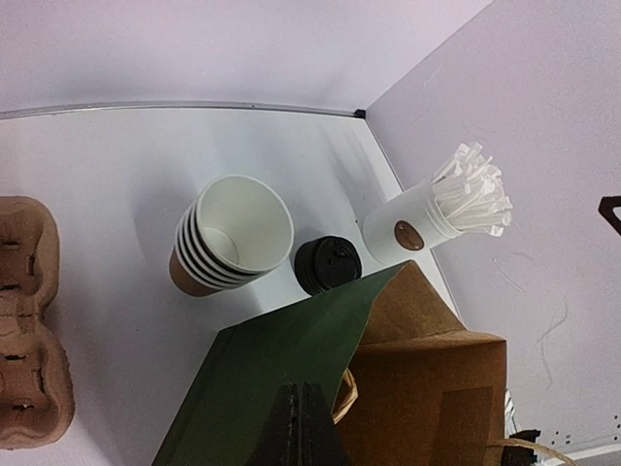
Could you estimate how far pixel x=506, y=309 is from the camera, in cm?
About 58.5 cm.
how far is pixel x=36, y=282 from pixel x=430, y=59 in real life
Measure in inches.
Around 30.4 in, point to point.
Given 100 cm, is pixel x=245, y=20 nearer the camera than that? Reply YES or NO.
YES
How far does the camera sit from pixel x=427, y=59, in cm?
Its depth is about 62.2 cm.
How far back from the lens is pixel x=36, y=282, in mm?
Approximately 230 mm.
